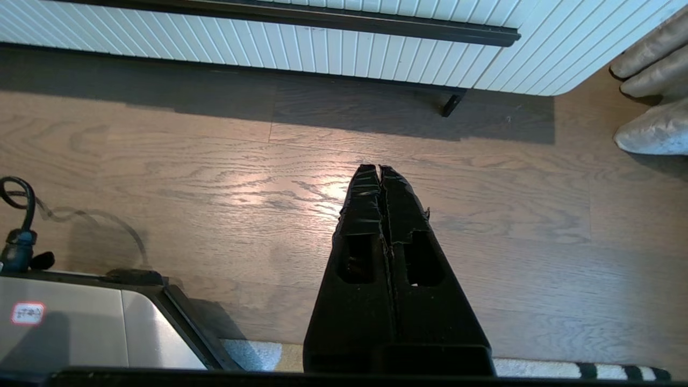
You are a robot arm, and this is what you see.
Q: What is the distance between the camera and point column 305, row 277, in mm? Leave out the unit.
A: 617
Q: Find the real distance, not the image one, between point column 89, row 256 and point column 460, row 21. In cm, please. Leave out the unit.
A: 71.3
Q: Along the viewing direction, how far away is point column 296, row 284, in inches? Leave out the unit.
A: 24.2
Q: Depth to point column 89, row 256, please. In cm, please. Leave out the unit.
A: 62.0
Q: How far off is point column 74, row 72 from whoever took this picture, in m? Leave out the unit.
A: 0.687
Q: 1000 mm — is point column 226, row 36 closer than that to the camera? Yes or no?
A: Yes.
